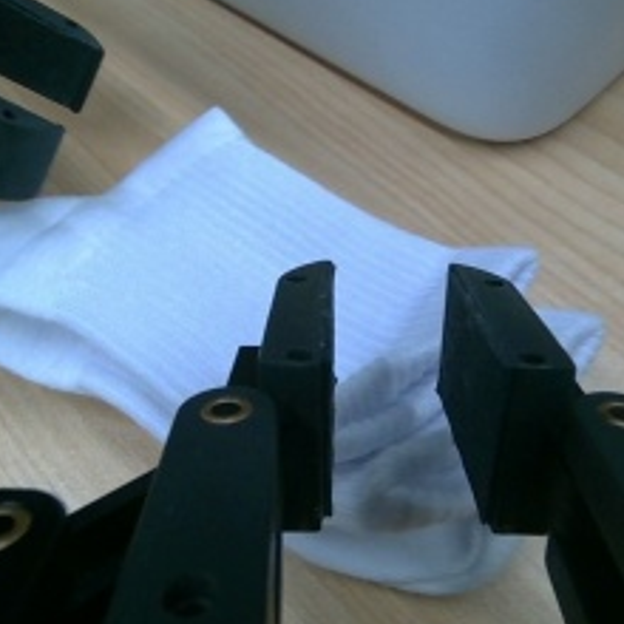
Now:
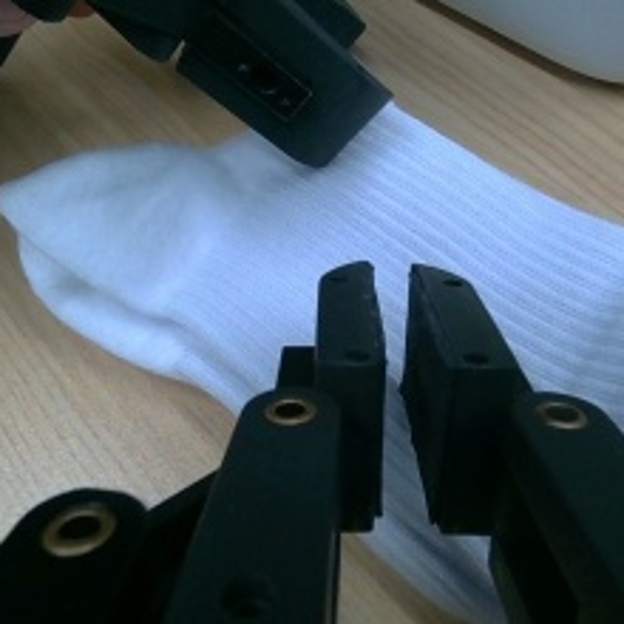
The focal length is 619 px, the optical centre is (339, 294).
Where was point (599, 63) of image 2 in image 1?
[472, 124]
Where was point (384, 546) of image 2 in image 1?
hidden
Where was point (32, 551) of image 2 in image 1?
out of view
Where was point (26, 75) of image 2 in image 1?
out of view
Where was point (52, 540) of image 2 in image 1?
on the gripper
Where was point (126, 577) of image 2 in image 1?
on the gripper
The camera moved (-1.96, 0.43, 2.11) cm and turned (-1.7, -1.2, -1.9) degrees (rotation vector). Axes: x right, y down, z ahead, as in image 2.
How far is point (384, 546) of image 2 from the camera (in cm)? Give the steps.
Match in image 1: hidden, so can't triangulate
Depth by eye ≈ 9.6 cm
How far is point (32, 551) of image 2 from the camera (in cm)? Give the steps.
Match in image 1: out of view, so can't triangulate
Depth by eye ≈ 5.3 cm
